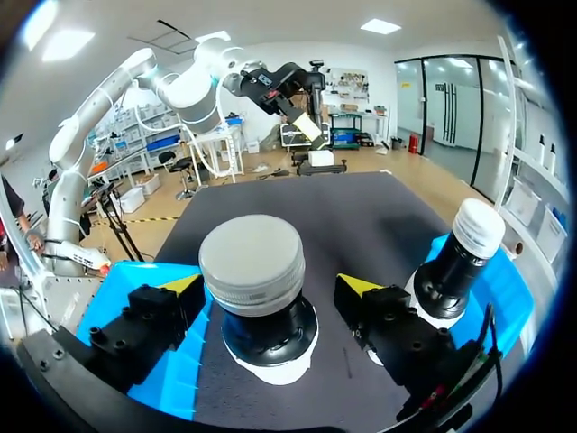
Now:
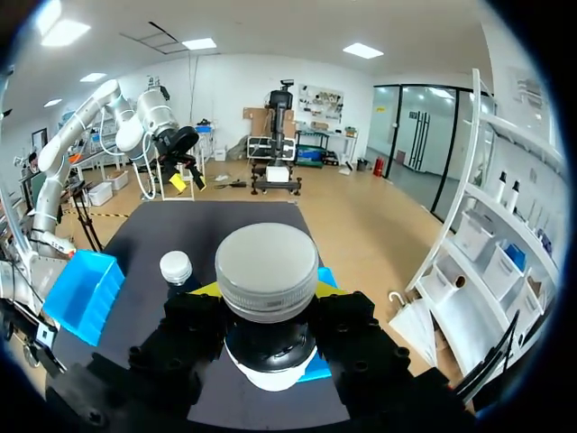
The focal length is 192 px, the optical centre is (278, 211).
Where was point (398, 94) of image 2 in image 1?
[421, 67]
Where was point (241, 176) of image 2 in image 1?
[280, 165]
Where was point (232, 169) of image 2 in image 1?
[268, 159]
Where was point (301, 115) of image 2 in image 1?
[329, 98]
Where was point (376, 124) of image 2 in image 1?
[403, 101]
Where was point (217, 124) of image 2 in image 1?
[246, 116]
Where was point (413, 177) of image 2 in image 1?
[446, 151]
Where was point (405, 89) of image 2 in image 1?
[426, 62]
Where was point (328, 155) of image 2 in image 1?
[362, 136]
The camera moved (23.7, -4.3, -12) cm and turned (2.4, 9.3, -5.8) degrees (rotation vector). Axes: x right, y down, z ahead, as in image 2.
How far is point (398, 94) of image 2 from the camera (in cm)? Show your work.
In image 1: (421, 67)
Lens distortion: too large to triangulate
Depth by eye ≈ 293.2 cm
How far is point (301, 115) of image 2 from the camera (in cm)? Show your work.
In image 1: (329, 98)
Lens distortion: too large to triangulate
Depth by eye ≈ 389.2 cm
